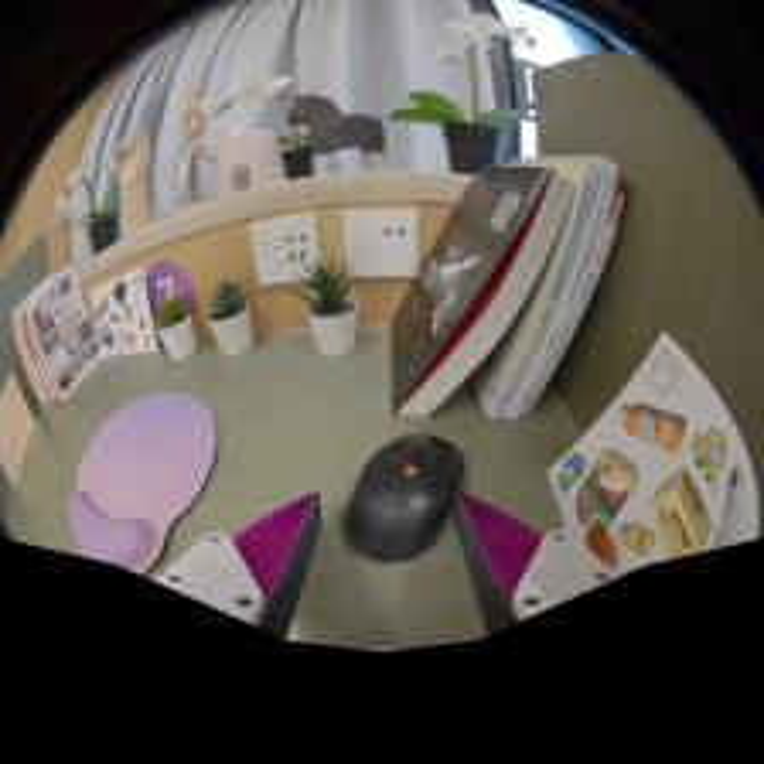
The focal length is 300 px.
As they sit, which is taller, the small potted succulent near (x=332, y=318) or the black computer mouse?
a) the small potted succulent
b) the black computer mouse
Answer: a
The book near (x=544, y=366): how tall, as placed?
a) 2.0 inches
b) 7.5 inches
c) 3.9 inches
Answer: b
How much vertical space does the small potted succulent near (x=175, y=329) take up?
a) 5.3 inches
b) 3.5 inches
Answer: b
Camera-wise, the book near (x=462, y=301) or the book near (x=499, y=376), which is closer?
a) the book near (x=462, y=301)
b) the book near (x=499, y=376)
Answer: a
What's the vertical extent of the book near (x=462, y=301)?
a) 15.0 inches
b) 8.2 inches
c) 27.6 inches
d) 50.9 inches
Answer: b
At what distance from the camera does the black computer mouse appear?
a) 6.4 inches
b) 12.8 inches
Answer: a
